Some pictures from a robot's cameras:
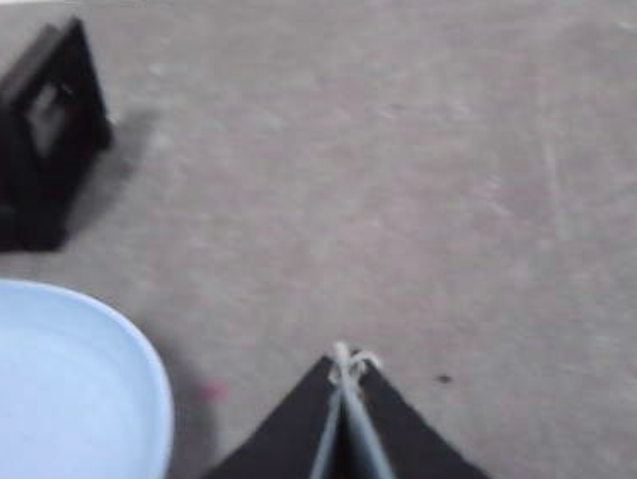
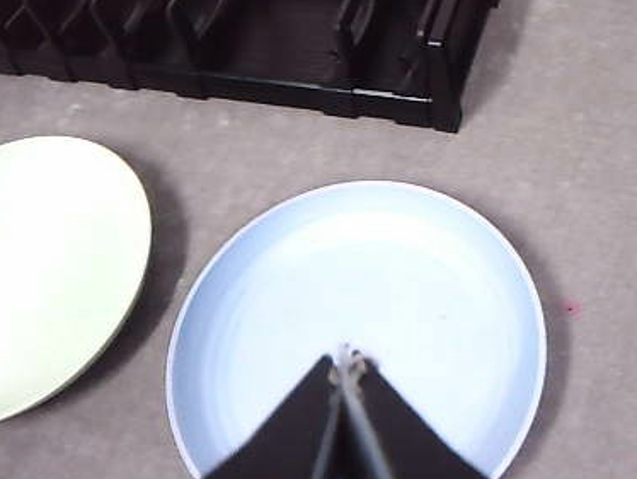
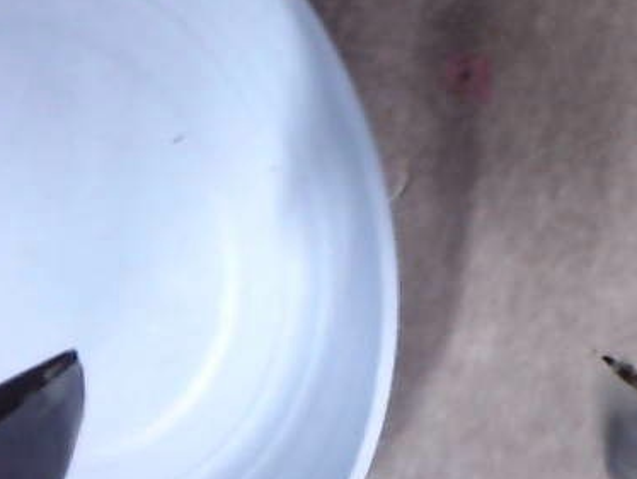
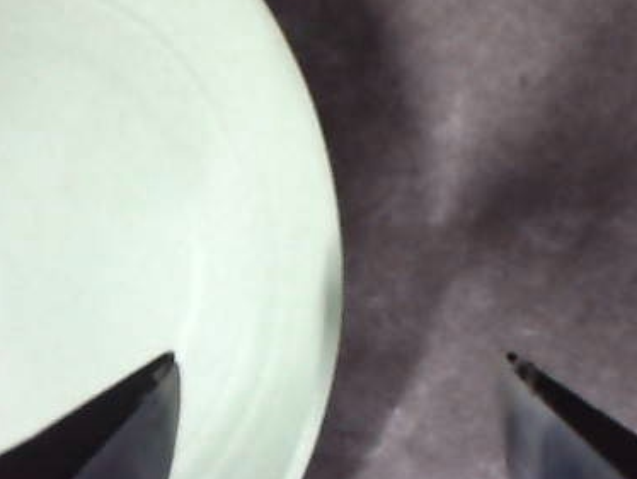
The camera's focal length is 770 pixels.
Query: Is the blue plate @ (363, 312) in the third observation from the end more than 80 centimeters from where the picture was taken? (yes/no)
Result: no
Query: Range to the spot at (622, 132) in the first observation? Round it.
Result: The spot at (622, 132) in the first observation sits about 44 centimeters away.
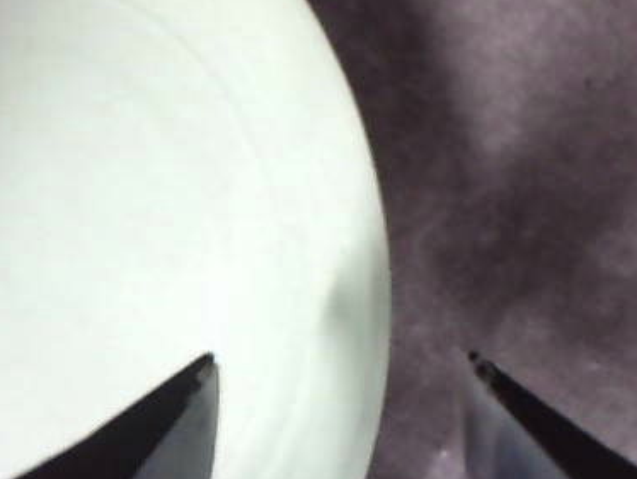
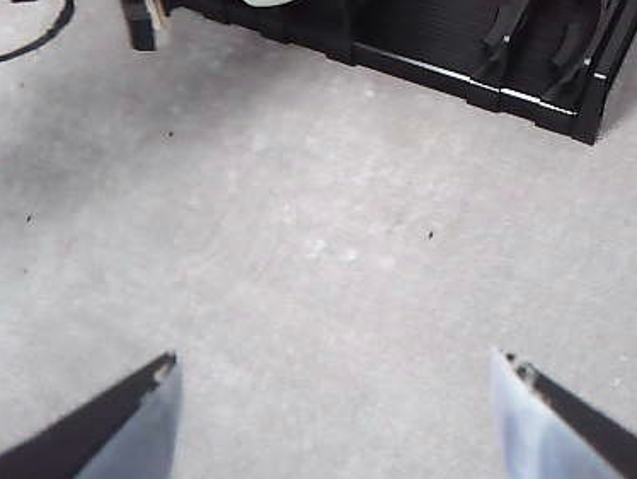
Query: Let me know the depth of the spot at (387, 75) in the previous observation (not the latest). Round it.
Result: I'd estimate 15 centimeters.
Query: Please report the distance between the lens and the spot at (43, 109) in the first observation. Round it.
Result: Roughly 39 centimeters from the viewpoint.
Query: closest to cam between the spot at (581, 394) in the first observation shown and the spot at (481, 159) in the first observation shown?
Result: Closer: the spot at (581, 394) in the first observation shown
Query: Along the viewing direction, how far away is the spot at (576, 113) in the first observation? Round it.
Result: Its depth is about 46 centimeters.
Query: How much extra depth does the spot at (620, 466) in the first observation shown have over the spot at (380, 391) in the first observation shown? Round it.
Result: That's about 14 centimeters.
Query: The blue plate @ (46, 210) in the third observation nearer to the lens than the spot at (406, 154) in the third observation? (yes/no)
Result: no
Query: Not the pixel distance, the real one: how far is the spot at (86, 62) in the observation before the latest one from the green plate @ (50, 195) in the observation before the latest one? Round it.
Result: I get 3 centimeters.
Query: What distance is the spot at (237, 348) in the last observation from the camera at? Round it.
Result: Roughly 51 centimeters.
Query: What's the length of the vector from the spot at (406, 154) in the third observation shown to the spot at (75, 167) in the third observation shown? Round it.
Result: About 8 centimeters.
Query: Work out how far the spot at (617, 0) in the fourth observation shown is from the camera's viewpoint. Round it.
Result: I'd estimate 15 centimeters.
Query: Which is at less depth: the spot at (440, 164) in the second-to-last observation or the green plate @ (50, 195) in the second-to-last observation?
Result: The spot at (440, 164) in the second-to-last observation.
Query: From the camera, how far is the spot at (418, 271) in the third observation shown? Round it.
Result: Roughly 17 centimeters.
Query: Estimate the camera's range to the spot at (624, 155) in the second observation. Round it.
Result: Roughly 43 centimeters.
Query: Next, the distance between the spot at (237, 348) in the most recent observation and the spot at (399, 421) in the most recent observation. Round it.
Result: Looks like 12 centimeters.
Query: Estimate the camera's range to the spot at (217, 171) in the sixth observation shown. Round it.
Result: 56 centimeters or so.
